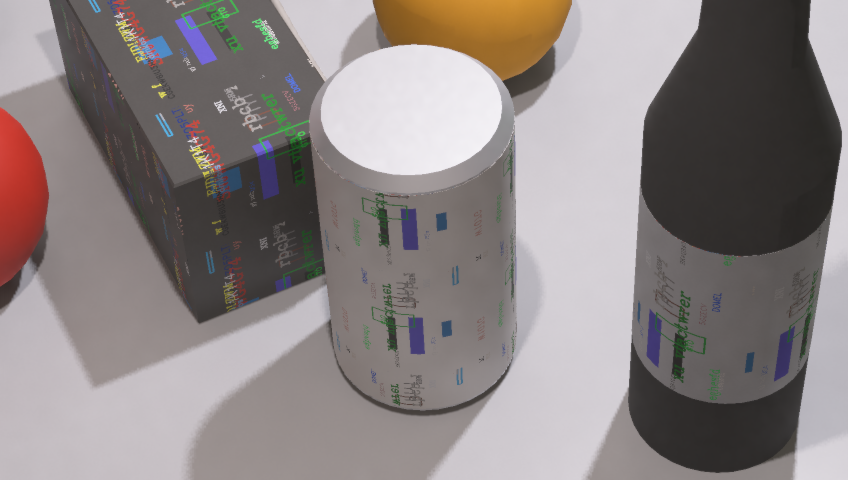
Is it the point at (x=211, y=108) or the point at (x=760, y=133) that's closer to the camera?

the point at (x=760, y=133)

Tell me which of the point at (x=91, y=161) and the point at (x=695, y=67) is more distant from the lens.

the point at (x=91, y=161)

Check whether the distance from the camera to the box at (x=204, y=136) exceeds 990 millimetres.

no

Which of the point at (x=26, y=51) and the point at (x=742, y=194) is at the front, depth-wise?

the point at (x=742, y=194)

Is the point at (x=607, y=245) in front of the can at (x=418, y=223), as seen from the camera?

no

